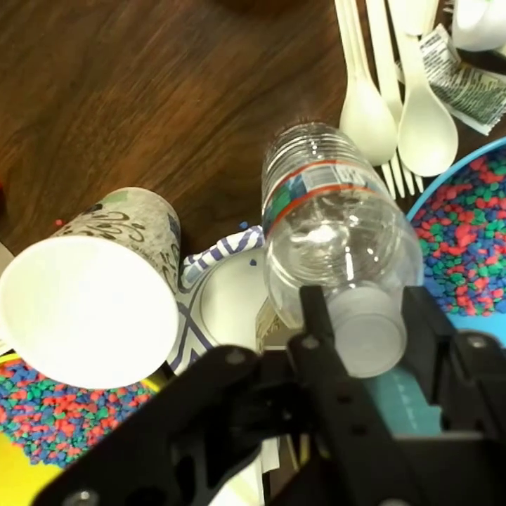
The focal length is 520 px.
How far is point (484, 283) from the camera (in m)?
0.37
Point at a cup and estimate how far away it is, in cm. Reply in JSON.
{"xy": [87, 315], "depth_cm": 25.6}
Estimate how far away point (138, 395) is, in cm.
38.7
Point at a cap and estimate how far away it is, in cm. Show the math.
Location: (365, 311)
Opposite edges: (357, 288), (380, 374)
Apparent size = sqrt((380 - 357)^2 + (374 - 288)^2) = 89 px
Actual size ≈ 2.9 cm
Depth = focal length * actual size / apparent size = 520 * 2.9 / 89 = 16.9 cm
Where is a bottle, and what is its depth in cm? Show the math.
Location: (343, 244)
Opposite edges: (267, 253), (418, 247)
Apparent size = sqrt((418 - 267)^2 + (253 - 247)^2) = 151 px
Actual size ≈ 5.8 cm
Depth = focal length * actual size / apparent size = 520 * 5.8 / 151 = 20.0 cm
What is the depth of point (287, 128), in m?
0.33
